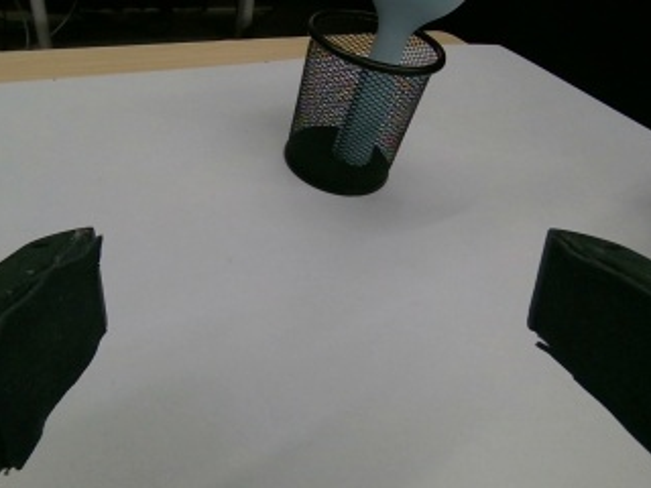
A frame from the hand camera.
Find the distance between the spot at (458, 385) and the camera. Reply in plain English.
Answer: Roughly 23.5cm from the viewpoint.
Find out if the spot at (263, 155) is farther than 26cm from the camera
Answer: yes
The spot at (143, 88) or the spot at (245, 438): which one is nearer the camera? Reply in plain English.
Answer: The nearer one is the spot at (245, 438).
how far away is the spot at (434, 297) from the camera in this shot
Reply in plain English.
Answer: Maybe 27.4cm.
Estimate, in the real 3D scene, the distance from the spot at (143, 88) to the spot at (15, 123). Reply in plain English.
Answer: 10.6cm
